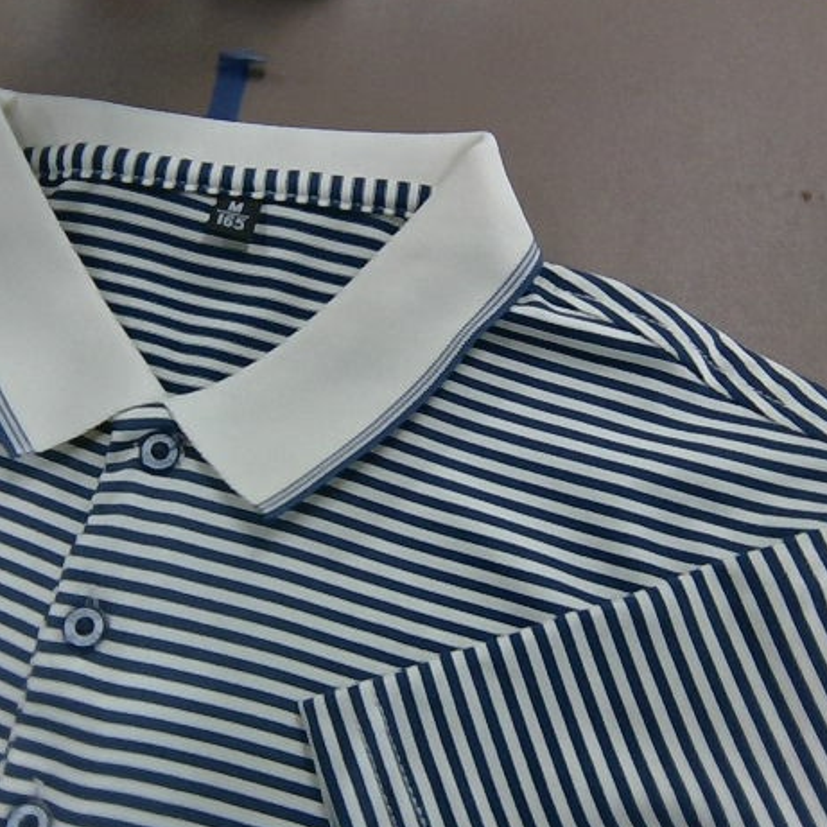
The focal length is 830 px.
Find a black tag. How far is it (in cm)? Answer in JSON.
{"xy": [234, 214], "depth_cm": 25.1}
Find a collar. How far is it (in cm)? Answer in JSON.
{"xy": [54, 366], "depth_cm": 23.6}
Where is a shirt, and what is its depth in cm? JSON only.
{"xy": [275, 510], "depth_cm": 21.8}
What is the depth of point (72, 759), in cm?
20.8
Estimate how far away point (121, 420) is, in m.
0.232
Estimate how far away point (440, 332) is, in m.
0.235
